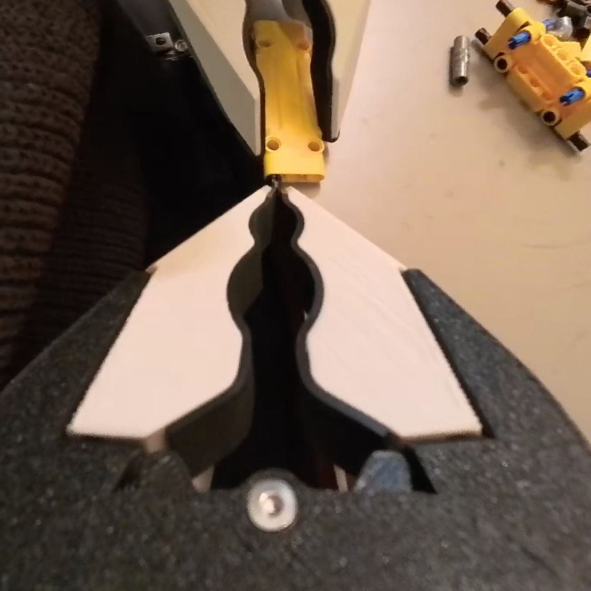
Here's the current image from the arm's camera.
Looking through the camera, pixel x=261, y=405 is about 14.8 centimeters away.
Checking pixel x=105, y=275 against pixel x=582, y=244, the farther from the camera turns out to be pixel x=582, y=244.
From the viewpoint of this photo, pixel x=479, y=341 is 8.3 centimeters away.
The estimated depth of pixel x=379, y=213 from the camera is 16.4 centimeters.
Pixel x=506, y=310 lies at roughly 16.4 centimeters from the camera.
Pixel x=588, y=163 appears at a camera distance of 18.5 centimeters.
